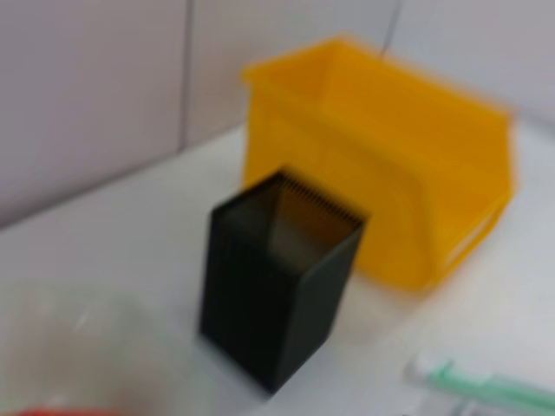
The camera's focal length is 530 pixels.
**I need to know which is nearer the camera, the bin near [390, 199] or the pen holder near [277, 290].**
the pen holder

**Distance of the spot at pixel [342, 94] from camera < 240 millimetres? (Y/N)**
N

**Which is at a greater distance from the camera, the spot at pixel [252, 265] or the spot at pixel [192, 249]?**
the spot at pixel [192, 249]

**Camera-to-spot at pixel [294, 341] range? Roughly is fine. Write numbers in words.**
three hundred thirty-five millimetres

